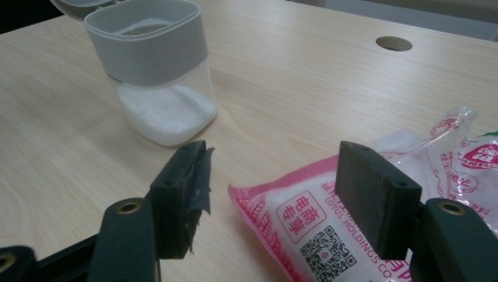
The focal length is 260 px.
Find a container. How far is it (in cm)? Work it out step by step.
Location: (132, 20)
Edges: (109, 76), (200, 18)
Size in pixels = √((200 - 109)² + (76 - 18)²) = 108 px
True size ≈ 8.1 cm
Distance from the camera = focal length · true size / size in pixels = 260 · 8.1 / 108 = 19.5 cm
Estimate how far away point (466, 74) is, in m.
0.309
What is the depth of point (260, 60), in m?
0.344
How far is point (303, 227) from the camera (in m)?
0.136
